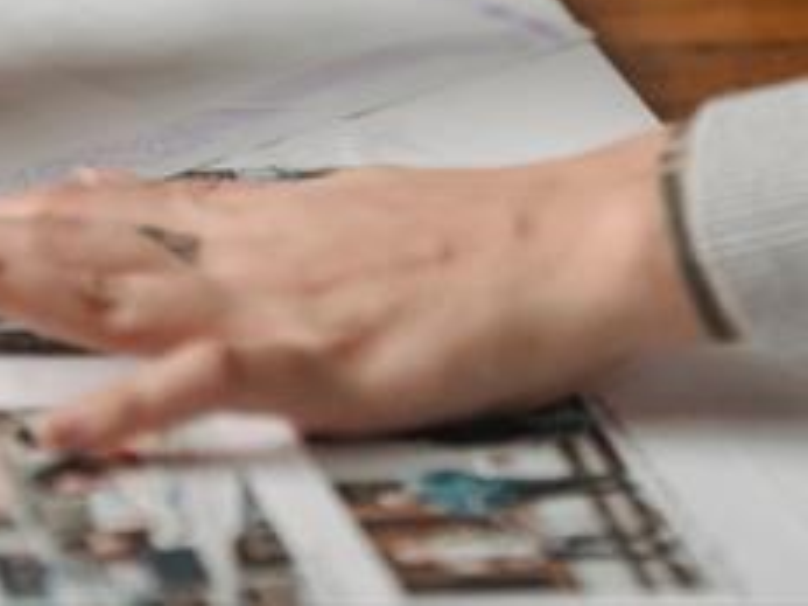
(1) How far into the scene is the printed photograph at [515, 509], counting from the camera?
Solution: 102.7 cm
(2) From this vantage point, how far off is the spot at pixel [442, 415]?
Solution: 104.7 cm
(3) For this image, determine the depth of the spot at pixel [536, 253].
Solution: 104.8 cm
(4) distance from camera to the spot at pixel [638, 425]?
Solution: 106.2 cm
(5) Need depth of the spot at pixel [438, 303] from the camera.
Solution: 104.2 cm
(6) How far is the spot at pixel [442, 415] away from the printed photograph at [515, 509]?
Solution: 3.0 cm
